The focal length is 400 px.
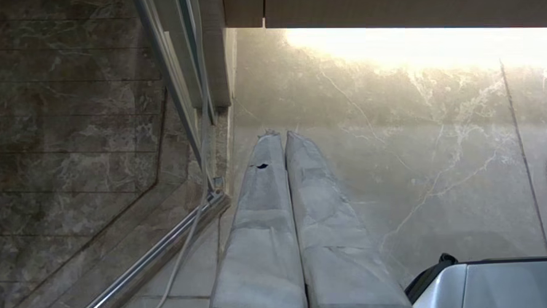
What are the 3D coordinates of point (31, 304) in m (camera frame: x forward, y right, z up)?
(0.560, -0.359, -0.223)

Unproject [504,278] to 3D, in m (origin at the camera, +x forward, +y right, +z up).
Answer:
(0.443, 0.249, -0.135)

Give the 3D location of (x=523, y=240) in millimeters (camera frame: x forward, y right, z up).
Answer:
(645, 390, -135)

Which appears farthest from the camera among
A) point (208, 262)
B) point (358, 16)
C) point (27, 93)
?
point (27, 93)

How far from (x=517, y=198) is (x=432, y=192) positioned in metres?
0.134

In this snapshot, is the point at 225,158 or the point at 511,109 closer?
the point at 225,158

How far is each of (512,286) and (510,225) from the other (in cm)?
24.7

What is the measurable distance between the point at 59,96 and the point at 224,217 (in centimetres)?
37.0

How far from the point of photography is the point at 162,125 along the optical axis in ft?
2.262

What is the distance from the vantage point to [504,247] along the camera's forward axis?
64.0cm

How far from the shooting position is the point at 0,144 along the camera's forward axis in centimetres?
65.1

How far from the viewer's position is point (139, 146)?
671mm

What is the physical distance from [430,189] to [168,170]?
437mm

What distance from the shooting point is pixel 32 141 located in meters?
0.659

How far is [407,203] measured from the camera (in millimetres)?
666

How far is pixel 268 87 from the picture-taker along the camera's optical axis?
2.434ft

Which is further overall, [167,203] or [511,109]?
[511,109]

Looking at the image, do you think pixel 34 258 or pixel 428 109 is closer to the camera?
pixel 34 258

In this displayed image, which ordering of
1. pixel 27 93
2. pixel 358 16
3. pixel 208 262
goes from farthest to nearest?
pixel 27 93 > pixel 208 262 > pixel 358 16

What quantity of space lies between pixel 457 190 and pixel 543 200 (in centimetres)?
13.4

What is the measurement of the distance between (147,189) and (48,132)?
0.209 m

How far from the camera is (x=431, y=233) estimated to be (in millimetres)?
648

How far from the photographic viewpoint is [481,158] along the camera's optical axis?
0.697 m
